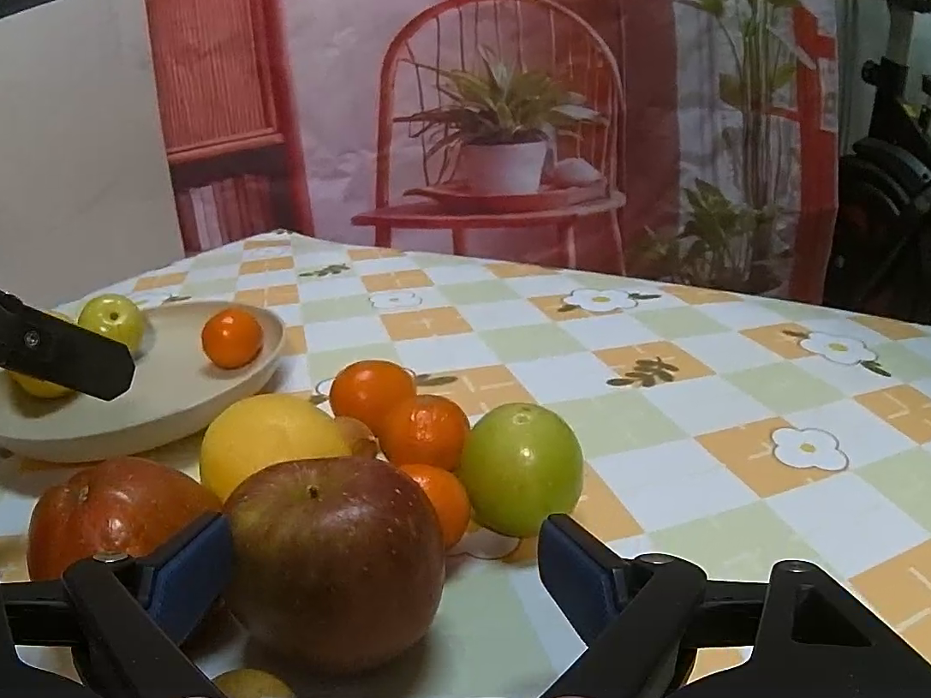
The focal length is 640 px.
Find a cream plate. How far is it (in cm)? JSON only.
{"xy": [164, 385], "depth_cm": 37.7}
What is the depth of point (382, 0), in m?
0.853
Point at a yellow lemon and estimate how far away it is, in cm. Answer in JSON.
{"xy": [259, 432], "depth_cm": 21.9}
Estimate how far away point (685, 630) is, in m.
0.077
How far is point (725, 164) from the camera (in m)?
1.002
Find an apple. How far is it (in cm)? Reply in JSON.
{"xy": [336, 583], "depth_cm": 13.2}
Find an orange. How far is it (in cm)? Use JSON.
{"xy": [426, 428], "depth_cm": 25.6}
